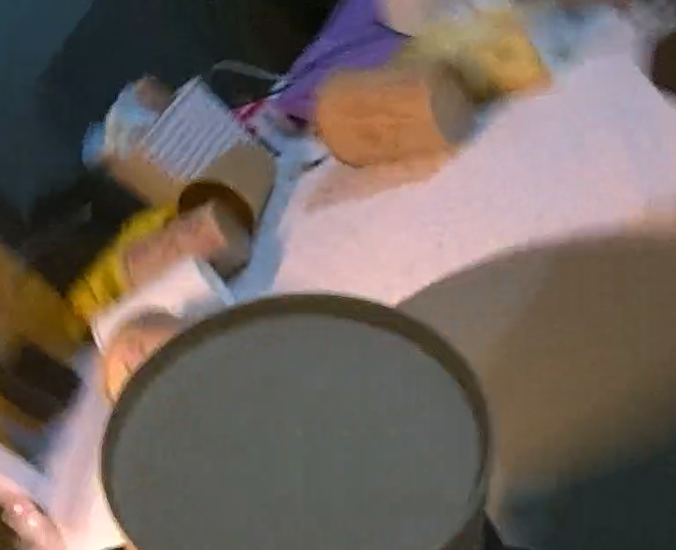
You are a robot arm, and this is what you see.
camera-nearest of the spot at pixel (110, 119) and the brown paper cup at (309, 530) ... brown paper cup at (309, 530)
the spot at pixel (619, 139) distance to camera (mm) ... 242
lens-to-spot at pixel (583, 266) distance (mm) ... 203
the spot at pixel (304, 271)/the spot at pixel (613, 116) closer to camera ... spot at pixel (613, 116)
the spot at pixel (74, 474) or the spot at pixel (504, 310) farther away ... spot at pixel (74, 474)
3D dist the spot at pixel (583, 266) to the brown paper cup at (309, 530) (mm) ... 180
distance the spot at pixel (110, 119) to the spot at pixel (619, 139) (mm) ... 416
